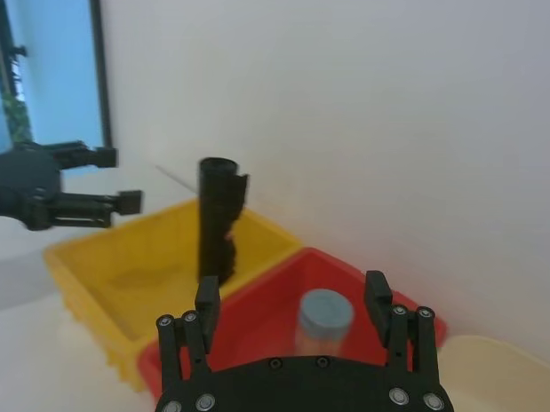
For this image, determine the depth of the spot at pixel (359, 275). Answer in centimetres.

39.7 centimetres.

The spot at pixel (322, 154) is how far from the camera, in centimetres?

45.7 centimetres.

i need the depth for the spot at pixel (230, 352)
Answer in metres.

0.358 metres.

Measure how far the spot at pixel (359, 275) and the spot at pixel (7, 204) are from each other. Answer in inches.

13.3 inches.

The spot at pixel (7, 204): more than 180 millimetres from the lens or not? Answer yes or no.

Yes.

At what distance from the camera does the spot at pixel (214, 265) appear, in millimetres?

432 millimetres.

